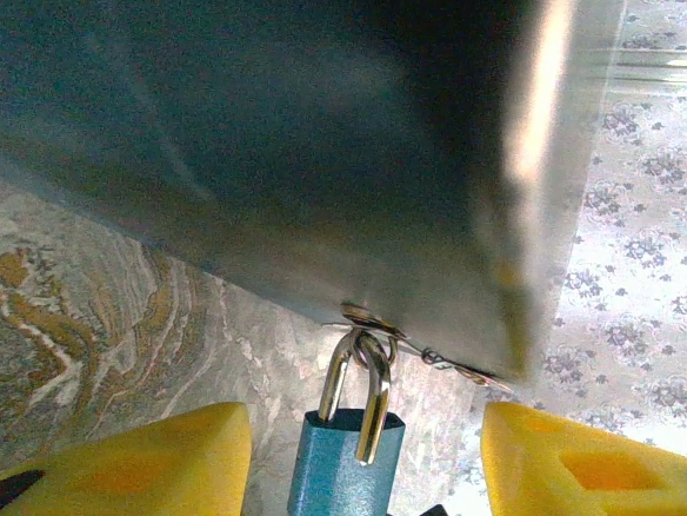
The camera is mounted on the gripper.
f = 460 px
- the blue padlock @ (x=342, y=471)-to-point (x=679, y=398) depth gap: 42.8 centimetres
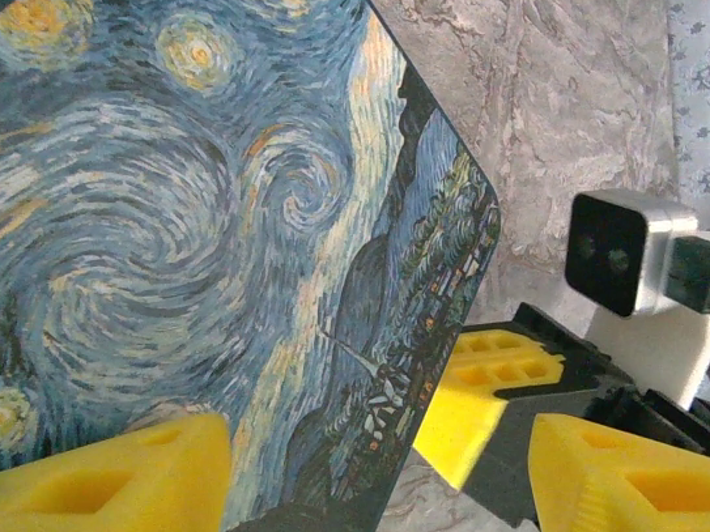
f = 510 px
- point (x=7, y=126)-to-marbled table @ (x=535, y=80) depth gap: 25.9 centimetres
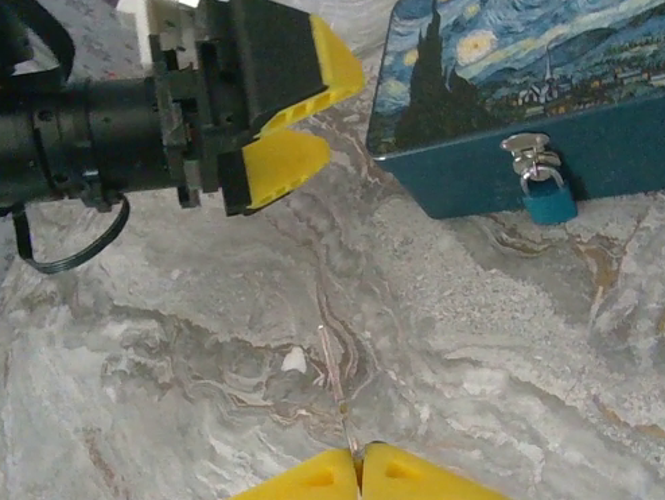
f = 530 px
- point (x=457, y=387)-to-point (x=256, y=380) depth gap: 8.5 centimetres
